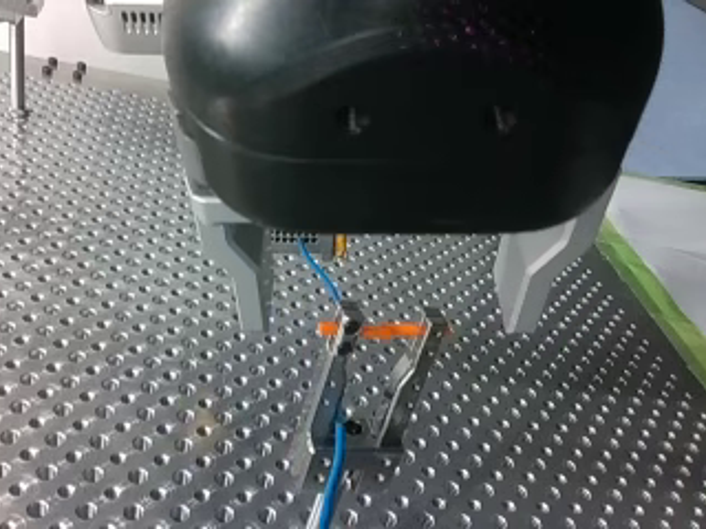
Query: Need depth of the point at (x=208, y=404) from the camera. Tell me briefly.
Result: From where the picture was taken, the point at (x=208, y=404) is about 0.36 meters away.
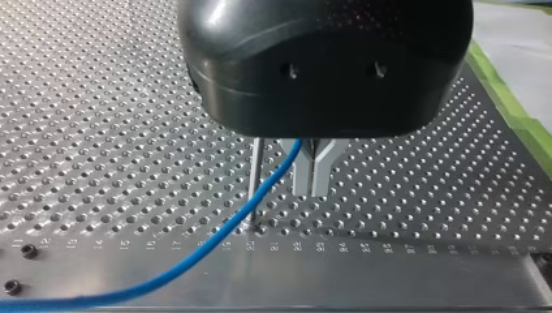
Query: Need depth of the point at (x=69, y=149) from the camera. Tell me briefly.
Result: From where the picture was taken, the point at (x=69, y=149) is about 0.38 meters away.
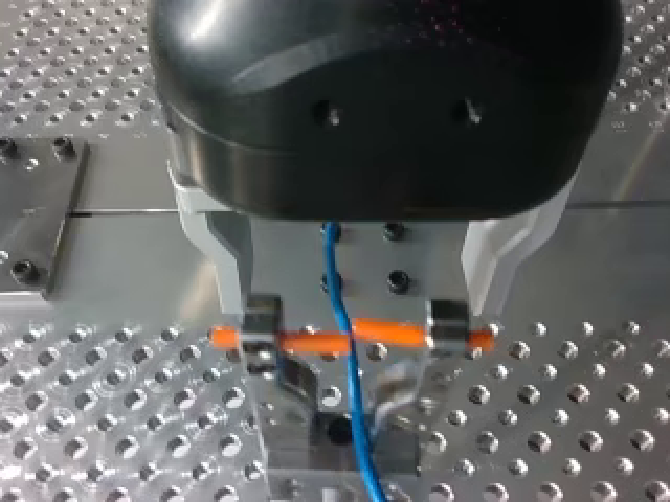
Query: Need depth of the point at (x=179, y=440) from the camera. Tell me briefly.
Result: From where the picture was taken, the point at (x=179, y=440) is about 0.25 meters away.
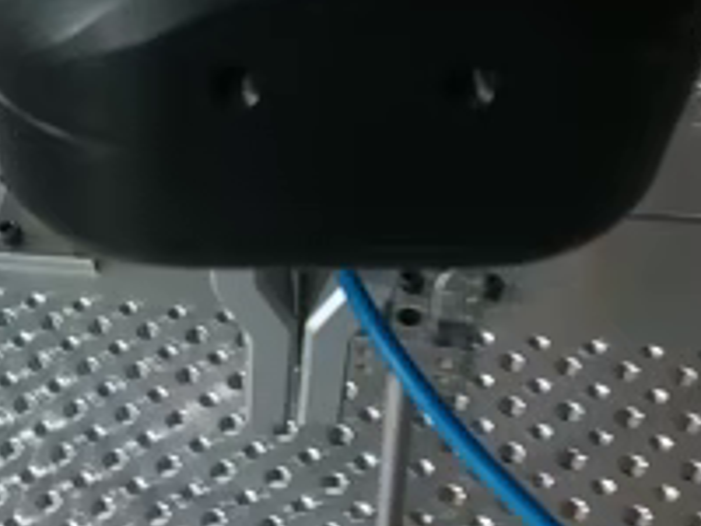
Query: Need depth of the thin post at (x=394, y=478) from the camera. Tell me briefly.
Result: From where the picture was taken, the thin post at (x=394, y=478) is about 0.32 meters away.
